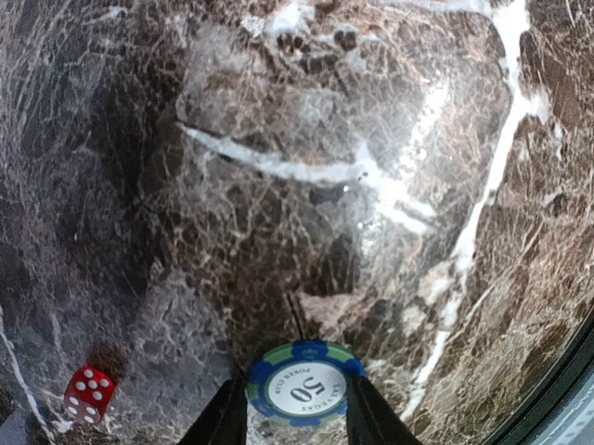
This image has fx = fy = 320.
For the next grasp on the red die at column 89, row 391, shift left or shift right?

left

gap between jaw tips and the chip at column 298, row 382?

0.004 m

